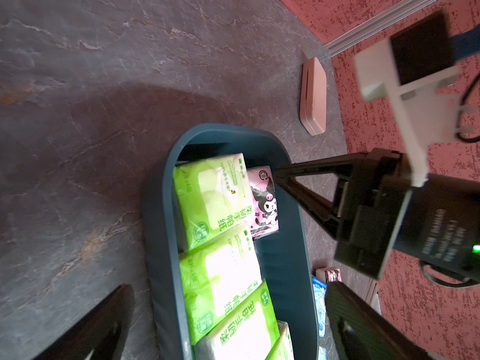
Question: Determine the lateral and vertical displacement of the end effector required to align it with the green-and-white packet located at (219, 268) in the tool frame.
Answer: Left 0.3 in, then down 1.2 in.

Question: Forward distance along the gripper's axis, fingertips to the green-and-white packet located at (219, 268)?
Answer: Around 1.5 in.

